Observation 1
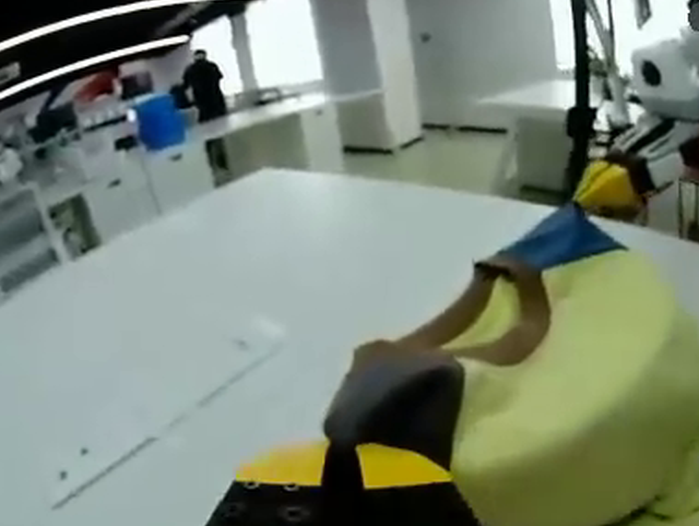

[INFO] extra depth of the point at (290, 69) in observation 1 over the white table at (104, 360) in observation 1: 4.69 m
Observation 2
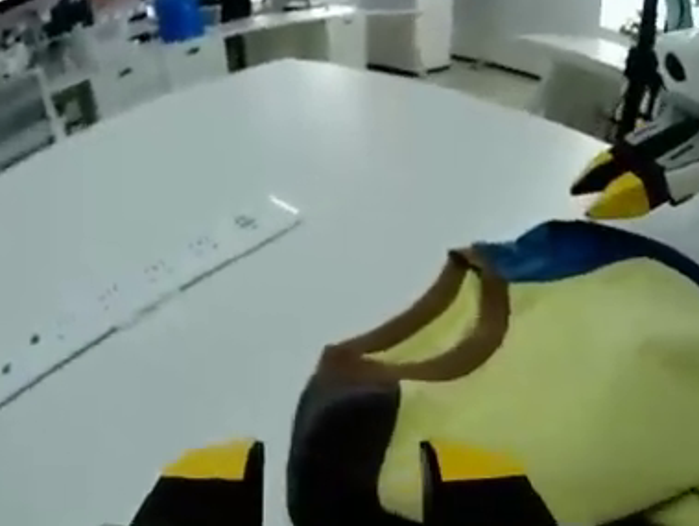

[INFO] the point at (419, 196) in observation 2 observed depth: 0.34 m
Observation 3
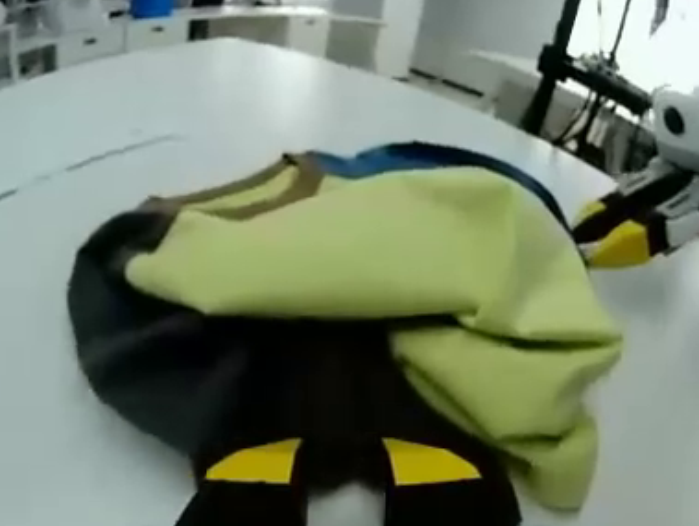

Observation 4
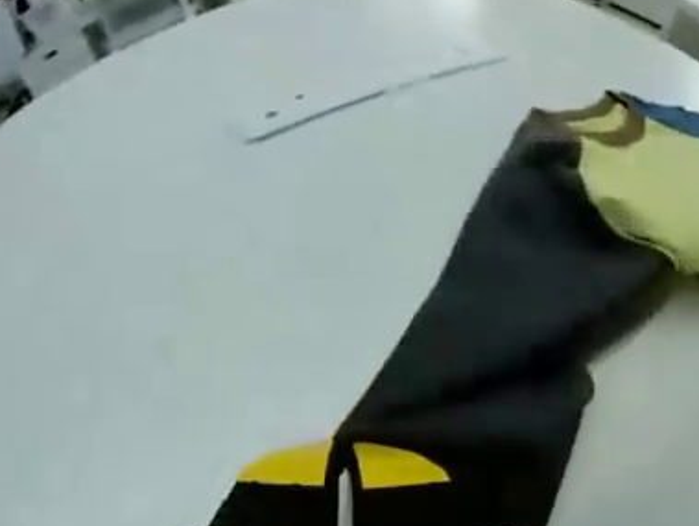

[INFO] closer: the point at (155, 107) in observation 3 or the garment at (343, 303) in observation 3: the garment at (343, 303) in observation 3
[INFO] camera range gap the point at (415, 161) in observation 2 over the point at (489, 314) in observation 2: 0.17 m
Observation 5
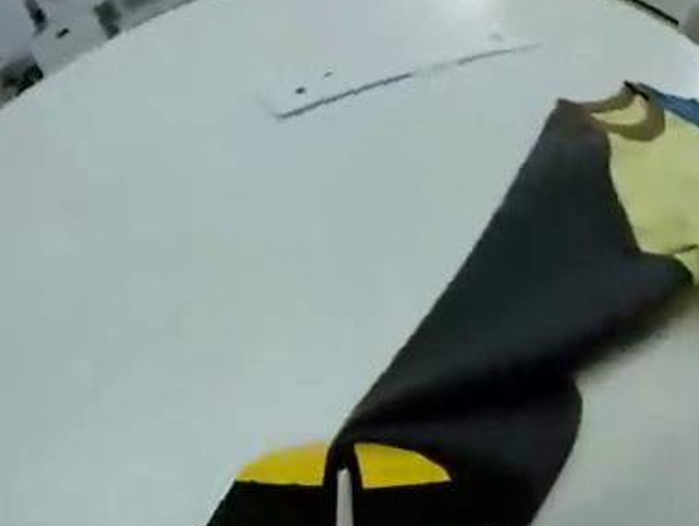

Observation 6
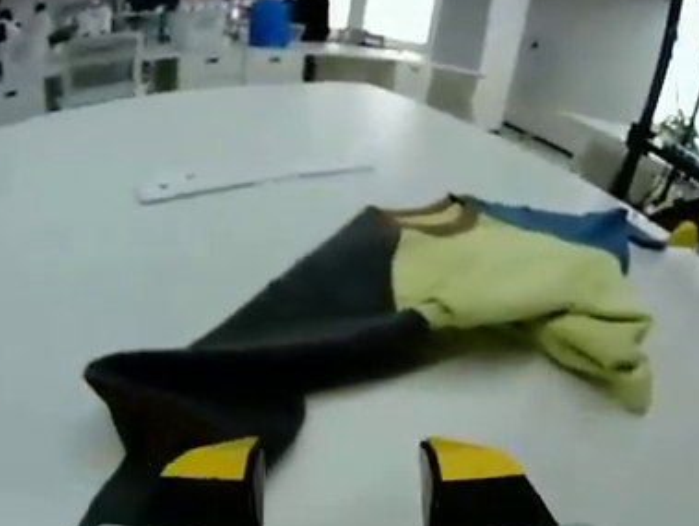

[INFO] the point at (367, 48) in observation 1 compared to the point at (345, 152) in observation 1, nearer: the point at (367, 48) in observation 1
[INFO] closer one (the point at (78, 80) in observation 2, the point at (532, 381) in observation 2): the point at (532, 381) in observation 2
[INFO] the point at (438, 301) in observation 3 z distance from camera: 0.14 m
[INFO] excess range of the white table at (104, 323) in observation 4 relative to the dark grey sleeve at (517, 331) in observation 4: 0.04 m
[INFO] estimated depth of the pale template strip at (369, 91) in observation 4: 0.33 m
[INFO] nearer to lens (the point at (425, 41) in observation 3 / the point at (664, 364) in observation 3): the point at (664, 364) in observation 3
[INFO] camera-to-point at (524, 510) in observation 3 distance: 0.12 m
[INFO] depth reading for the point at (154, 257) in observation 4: 0.23 m
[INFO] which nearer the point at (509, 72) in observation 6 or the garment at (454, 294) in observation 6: the garment at (454, 294) in observation 6
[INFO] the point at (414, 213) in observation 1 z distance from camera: 0.62 m
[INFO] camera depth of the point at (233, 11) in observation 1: 5.19 m
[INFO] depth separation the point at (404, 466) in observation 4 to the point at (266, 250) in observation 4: 0.13 m
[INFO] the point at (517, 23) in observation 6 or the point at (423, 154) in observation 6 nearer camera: the point at (423, 154) in observation 6
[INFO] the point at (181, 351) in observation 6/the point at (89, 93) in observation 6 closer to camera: the point at (181, 351) in observation 6
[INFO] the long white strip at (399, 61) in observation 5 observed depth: 0.33 m
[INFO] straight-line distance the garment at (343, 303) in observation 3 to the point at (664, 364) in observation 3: 0.22 m
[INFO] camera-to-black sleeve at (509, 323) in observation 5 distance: 0.17 m
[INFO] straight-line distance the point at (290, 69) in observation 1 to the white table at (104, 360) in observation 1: 5.53 m
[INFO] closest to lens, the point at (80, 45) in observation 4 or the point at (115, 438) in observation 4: the point at (115, 438) in observation 4
